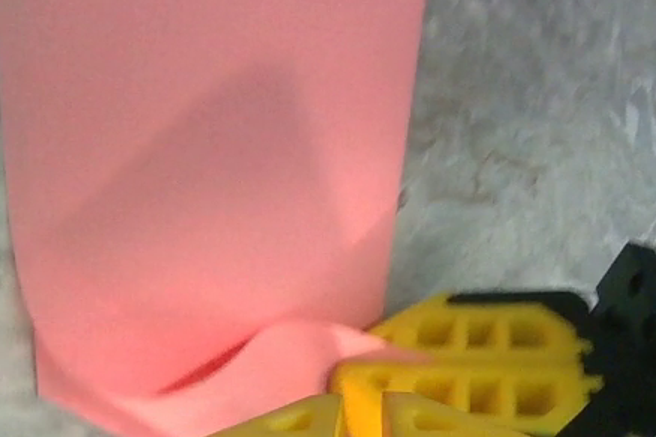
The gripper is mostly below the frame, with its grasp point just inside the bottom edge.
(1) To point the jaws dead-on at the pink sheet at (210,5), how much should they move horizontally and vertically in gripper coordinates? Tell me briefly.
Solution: Shift 29 millimetres left and 58 millimetres up.
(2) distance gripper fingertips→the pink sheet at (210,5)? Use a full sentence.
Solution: From the fingertips, the distance to the pink sheet comes to 81 millimetres.
